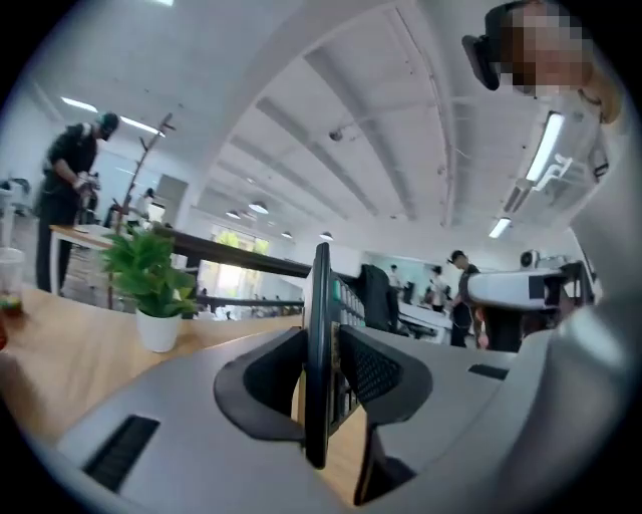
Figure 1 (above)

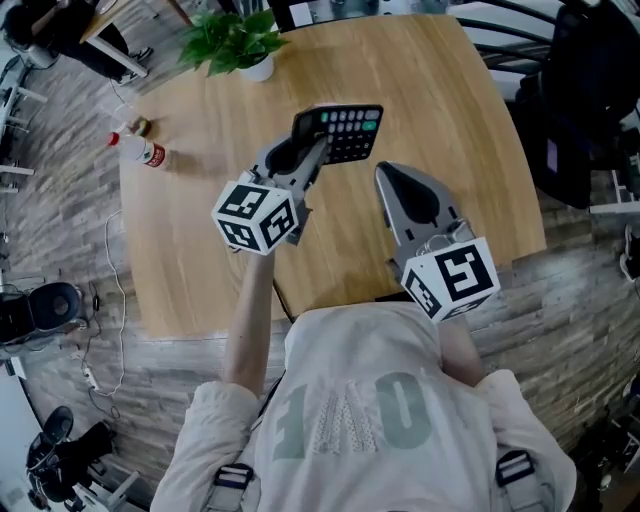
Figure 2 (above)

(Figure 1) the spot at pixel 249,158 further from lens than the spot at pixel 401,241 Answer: no
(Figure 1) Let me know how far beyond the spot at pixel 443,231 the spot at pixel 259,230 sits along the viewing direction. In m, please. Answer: 2.30 m
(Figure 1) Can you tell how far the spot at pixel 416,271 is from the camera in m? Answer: 5.23 m
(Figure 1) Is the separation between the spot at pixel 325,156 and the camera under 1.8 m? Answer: no
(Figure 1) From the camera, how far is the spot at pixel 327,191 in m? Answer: 5.49 m
